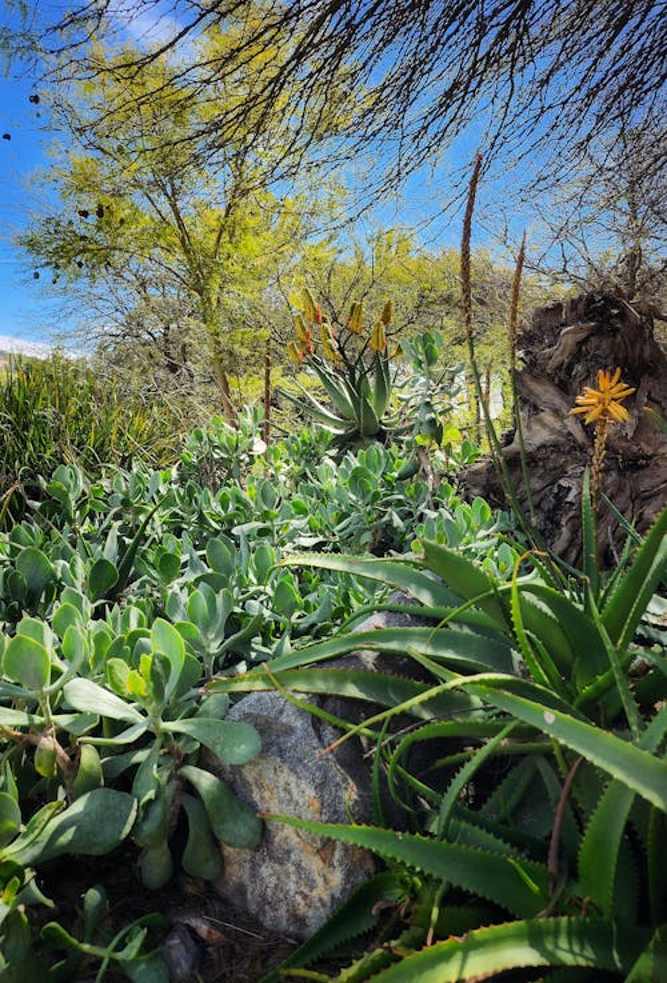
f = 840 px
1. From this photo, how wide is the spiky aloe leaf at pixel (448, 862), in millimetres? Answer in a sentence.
The true width of the spiky aloe leaf at pixel (448, 862) is 49 millimetres.
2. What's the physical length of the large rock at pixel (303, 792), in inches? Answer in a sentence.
The longest measurement of the large rock at pixel (303, 792) is around 22.9 inches.
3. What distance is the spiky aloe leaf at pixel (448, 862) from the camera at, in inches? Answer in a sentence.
Looking through the camera, the spiky aloe leaf at pixel (448, 862) is about 44.9 inches away.
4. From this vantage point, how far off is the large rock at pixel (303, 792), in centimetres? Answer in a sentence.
Relative to the camera, the large rock at pixel (303, 792) sits at a depth of 137.3 centimetres.
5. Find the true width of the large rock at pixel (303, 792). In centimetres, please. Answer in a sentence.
The true width of the large rock at pixel (303, 792) is 28.1 centimetres.
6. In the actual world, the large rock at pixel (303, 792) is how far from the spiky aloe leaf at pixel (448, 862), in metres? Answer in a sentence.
The large rock at pixel (303, 792) and the spiky aloe leaf at pixel (448, 862) are 0.310 metres apart.
